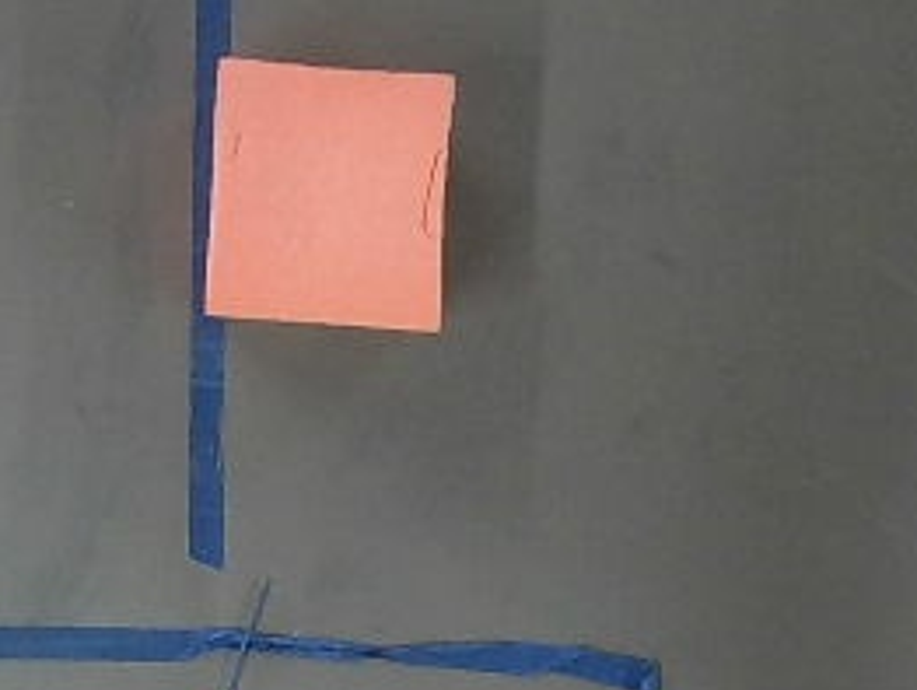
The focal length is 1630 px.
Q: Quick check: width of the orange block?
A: From the image, the width of the orange block is estimated at 5.7 cm.
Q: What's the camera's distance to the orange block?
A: The camera sees the orange block at a depth of 40.9 cm.
